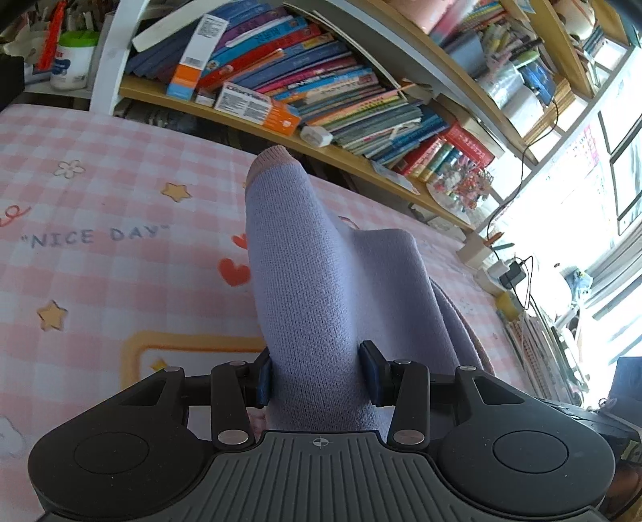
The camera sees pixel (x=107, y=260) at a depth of 20.4 centimeters.
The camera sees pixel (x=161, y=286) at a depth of 22.3 centimeters.
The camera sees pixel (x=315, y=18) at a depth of 34.5 centimeters.
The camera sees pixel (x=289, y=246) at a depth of 13.3 centimeters.
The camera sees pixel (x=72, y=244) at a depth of 19.0 centimeters.
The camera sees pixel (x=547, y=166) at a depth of 59.7 centimeters.
